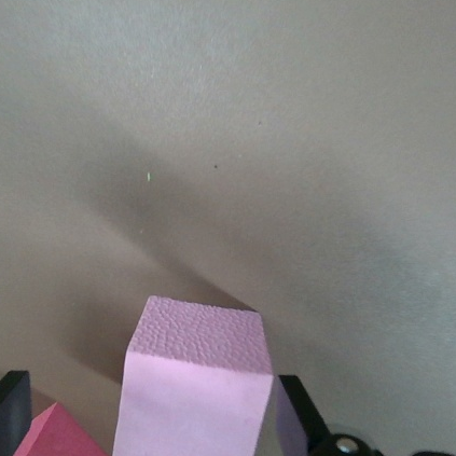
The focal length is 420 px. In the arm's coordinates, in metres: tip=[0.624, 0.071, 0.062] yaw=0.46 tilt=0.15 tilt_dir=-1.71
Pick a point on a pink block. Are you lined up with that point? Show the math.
Pink block: at (196, 384)
Going straight down, the gripper lands at: (156, 387)
Error right in the picture ~ 0.017 m
Error up in the picture ~ 0.002 m
Picture right, in the arm's axes = (cos(yaw), sin(yaw)) = (cos(0.46), sin(0.46)) = (0.896, 0.444)
Picture up, in the arm's axes = (-sin(yaw), cos(yaw)) = (-0.444, 0.896)
Move = error right * picture right + error up * picture up = 0.017 * (0.896, 0.444) + 0.002 * (-0.444, 0.896) = (0.014, 0.009) m
Goal = tip + move = (0.624, 0.071) + (0.014, 0.009) = (0.638, 0.080) m
Length of the move = sqrt(0.014**2 + 0.009**2) = 0.017 m
Lined up (within 0.02 m)? 0.017 < 0.02, so yes
